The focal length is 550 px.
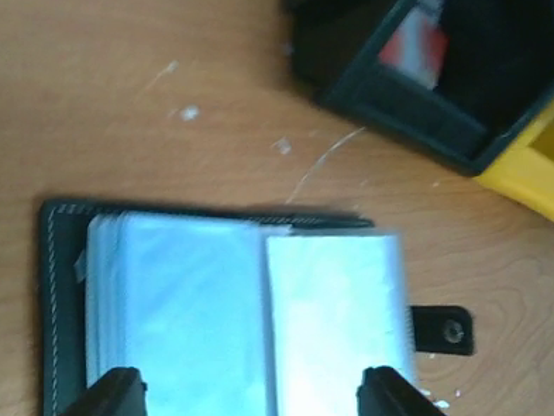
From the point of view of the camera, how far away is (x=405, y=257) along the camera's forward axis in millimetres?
288

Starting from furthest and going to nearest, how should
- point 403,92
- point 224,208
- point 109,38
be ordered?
point 403,92 > point 224,208 > point 109,38

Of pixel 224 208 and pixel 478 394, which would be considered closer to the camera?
pixel 224 208

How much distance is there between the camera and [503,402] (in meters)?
0.337

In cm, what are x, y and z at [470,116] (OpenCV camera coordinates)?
(9.0, -4.3, 26.3)

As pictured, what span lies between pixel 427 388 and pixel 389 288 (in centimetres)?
8.5

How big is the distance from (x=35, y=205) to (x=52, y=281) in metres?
0.023

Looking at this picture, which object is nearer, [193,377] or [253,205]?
[193,377]

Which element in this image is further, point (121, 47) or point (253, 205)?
point (253, 205)

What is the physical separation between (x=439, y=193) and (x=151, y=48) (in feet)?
0.629

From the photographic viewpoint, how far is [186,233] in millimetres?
181

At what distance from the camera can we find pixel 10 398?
0.482ft

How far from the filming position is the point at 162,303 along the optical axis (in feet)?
0.559

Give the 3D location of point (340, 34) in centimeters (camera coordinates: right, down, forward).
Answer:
(2.5, -7.0, 22.4)

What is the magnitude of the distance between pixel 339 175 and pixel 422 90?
5.3cm

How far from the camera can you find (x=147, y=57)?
0.638 feet

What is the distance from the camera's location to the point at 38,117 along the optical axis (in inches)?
6.45

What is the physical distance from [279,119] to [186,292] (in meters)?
0.094

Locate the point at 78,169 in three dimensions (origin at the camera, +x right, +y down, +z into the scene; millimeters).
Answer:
(-63, -12, 170)

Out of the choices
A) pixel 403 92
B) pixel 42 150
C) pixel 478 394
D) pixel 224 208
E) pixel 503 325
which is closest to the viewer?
pixel 42 150

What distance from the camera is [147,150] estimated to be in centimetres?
18.9

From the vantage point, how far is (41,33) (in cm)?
16.8
